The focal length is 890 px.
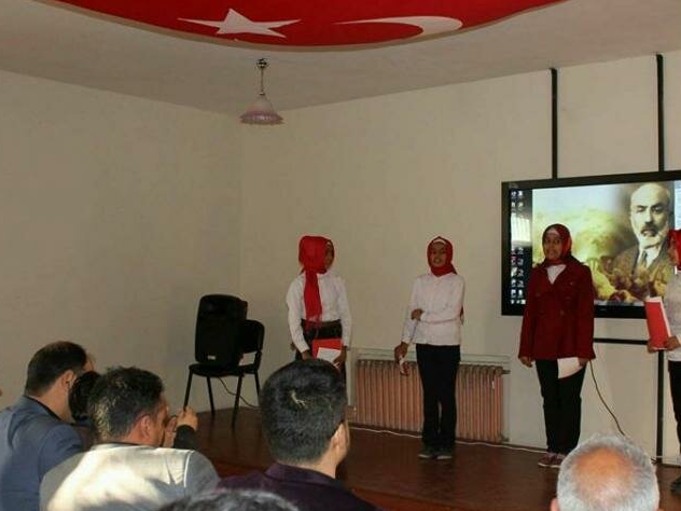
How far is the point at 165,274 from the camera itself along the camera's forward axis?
8144mm

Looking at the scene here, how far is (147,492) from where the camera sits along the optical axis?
7.01 ft

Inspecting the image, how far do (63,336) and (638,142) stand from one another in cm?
474

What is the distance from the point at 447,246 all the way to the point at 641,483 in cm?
452

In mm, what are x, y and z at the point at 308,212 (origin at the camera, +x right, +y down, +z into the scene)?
(-293, -394, 8255)

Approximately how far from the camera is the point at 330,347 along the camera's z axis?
20.0 ft

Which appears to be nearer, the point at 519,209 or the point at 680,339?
the point at 680,339

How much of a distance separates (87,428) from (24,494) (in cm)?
101

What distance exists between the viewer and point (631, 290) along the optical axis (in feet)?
20.4

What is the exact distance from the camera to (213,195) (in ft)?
28.1

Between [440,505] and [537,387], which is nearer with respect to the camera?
[440,505]

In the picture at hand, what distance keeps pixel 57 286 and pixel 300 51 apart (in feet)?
9.23

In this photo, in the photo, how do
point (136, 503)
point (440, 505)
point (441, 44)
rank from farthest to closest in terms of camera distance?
1. point (441, 44)
2. point (440, 505)
3. point (136, 503)

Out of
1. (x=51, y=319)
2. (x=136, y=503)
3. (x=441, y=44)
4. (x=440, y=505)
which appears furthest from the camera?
(x=51, y=319)

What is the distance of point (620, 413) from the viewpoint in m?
6.28

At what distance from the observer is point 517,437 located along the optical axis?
679cm

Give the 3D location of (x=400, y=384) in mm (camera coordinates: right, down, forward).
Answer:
(502, 1079, 7416)

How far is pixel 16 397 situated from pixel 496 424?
3698 millimetres

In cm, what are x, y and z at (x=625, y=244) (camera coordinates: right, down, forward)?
(202, -8, 625)

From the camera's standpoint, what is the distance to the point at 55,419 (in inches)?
114

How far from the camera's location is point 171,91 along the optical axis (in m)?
7.65

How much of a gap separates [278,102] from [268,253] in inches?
57.0

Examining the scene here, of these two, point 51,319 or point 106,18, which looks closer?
point 106,18
